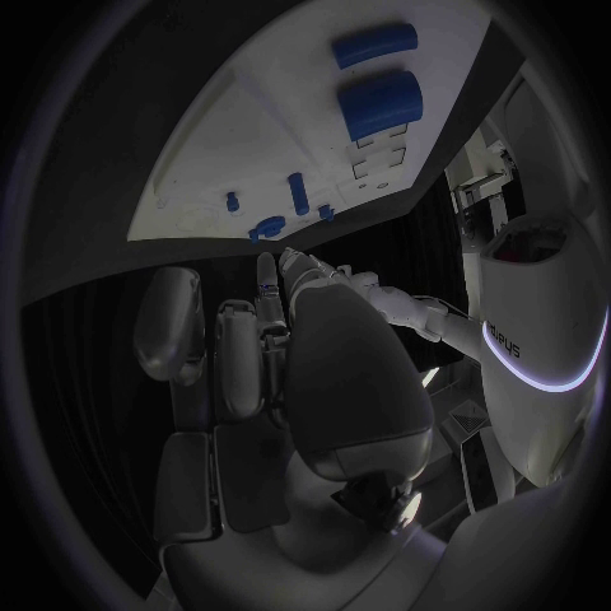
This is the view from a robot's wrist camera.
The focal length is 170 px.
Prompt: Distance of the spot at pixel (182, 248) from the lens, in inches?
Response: 11.2 in

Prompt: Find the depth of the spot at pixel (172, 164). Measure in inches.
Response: 3.6 in

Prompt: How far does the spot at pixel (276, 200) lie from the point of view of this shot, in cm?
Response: 25.4 cm

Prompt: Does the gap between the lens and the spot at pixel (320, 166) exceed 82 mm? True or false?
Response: true

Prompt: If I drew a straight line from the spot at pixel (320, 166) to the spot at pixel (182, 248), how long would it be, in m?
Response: 0.280 m

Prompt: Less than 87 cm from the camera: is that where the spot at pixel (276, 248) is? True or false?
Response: true

